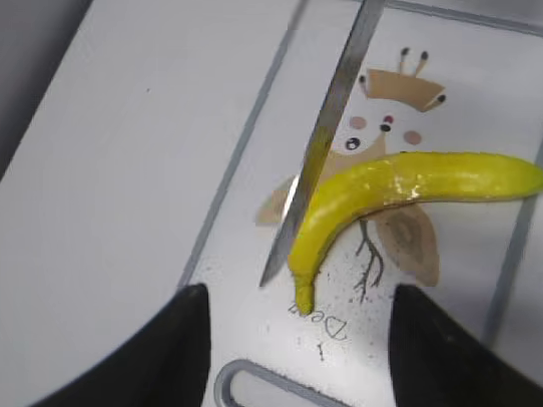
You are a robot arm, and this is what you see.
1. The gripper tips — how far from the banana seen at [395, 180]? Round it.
9 inches
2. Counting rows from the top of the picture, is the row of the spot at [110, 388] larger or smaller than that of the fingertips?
larger
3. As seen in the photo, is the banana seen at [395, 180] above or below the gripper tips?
above
